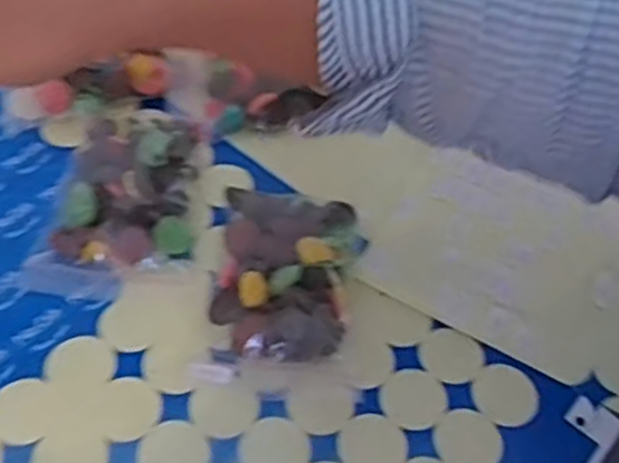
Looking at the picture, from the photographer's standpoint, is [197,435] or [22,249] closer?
[197,435]

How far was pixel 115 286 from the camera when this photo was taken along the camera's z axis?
390 millimetres

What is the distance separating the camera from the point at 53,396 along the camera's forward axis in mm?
357

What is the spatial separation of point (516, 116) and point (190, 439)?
7.50 inches

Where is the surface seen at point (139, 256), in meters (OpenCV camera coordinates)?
(-0.083, 0.012, 0.396)

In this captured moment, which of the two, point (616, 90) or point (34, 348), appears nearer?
point (616, 90)

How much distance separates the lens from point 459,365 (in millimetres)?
381

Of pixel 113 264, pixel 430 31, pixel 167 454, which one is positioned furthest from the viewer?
pixel 113 264

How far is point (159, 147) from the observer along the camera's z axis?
0.42 m

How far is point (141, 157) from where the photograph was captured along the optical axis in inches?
16.19

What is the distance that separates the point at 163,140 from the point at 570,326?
22.5cm

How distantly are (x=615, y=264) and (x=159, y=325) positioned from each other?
23.5 centimetres

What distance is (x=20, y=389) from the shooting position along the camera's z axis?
14.08 inches

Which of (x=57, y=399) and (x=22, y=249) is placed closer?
(x=57, y=399)

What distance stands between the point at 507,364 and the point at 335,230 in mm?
104

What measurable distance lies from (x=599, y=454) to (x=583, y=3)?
200mm

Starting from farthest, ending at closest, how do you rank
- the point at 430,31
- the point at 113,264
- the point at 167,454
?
the point at 113,264 → the point at 167,454 → the point at 430,31

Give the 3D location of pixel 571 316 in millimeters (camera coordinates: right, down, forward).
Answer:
(130, 42, 403)

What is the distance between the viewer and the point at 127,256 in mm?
395

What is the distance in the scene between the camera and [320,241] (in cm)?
39.4

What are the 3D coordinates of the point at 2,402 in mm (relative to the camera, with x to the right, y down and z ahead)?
(-132, 74, 354)

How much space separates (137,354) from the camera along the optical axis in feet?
1.22

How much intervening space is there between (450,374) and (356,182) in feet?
0.41
